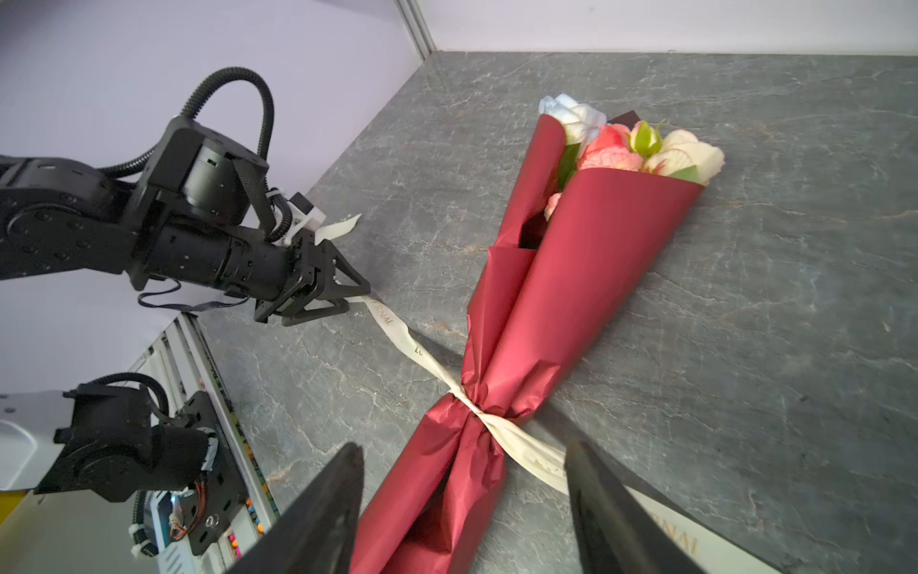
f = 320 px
Input: Does hugging the right side of the frame give less or more clearance from the cream printed ribbon at (715, 555) than hugging the left side?
Output: less
Input: With the least rotation, the arm should get the cream printed ribbon at (715, 555) off the edge of the image. Should the camera yaw left or right?
Output: left
